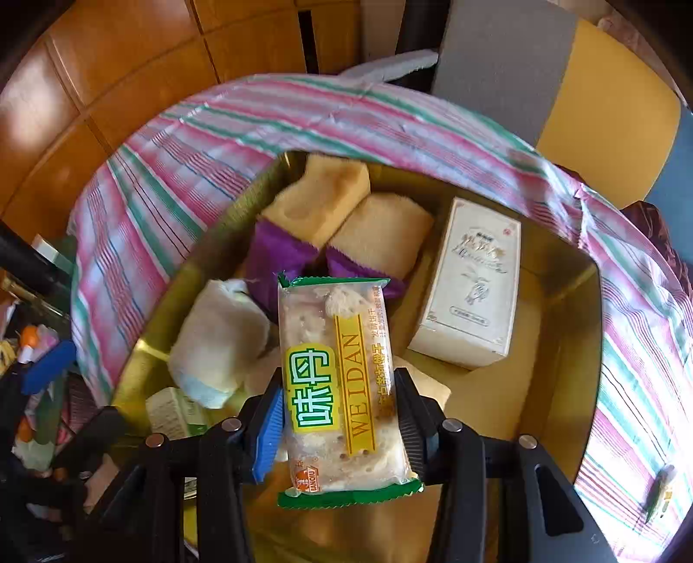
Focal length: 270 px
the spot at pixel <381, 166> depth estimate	18 centimeters
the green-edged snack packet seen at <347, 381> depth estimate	10 centimeters
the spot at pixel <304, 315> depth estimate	11 centimeters
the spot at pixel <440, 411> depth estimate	8 centimeters
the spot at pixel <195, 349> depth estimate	14 centimeters
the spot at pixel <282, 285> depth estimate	12 centimeters
